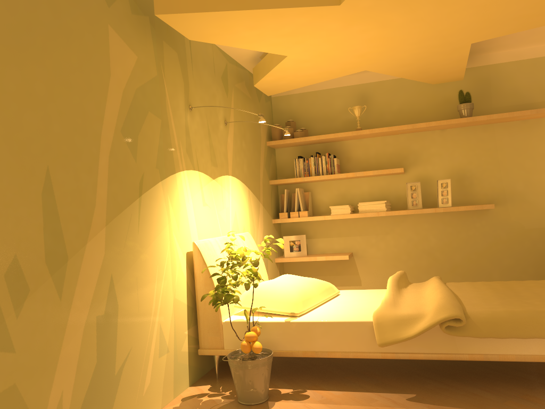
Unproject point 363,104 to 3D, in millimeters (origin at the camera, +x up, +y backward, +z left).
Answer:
(1031, -4851, -938)

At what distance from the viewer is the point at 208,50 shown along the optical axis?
3.61 m

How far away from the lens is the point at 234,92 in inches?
160

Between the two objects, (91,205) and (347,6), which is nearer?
(91,205)

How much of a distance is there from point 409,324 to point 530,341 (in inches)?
24.0

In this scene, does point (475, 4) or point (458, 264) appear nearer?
point (475, 4)

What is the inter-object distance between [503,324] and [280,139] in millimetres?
2962

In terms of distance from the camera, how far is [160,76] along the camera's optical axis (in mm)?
2872

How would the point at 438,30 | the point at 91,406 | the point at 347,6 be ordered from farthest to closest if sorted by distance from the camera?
1. the point at 438,30
2. the point at 347,6
3. the point at 91,406

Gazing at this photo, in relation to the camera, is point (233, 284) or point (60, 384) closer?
point (60, 384)

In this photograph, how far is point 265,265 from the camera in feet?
14.8

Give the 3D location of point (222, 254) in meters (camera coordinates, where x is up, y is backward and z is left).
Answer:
(-0.35, -3.27, 0.35)

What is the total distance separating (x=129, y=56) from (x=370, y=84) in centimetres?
291

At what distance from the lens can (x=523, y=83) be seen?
441 centimetres

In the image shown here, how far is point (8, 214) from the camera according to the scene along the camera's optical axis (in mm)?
1731

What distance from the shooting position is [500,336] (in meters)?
2.43

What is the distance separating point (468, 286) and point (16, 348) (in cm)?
278

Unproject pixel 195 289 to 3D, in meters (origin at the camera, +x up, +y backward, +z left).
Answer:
(-0.56, -3.09, 0.51)

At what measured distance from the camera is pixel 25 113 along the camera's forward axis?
6.05 ft

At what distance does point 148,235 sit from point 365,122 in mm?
2951

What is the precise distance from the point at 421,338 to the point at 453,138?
2.60m

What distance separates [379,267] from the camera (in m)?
4.81

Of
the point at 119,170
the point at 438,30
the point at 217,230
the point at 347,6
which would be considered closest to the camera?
the point at 119,170
